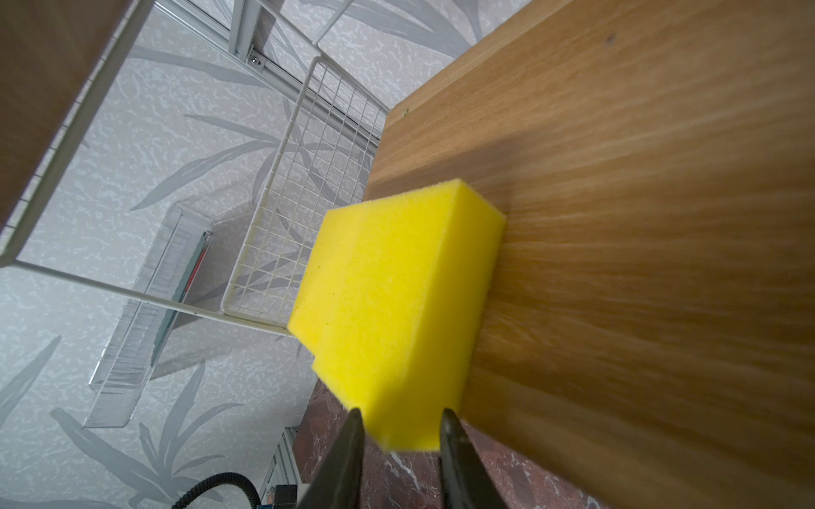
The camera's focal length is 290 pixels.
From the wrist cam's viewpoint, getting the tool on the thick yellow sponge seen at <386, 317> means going up.
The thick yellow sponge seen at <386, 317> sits 0.107 metres from the camera.
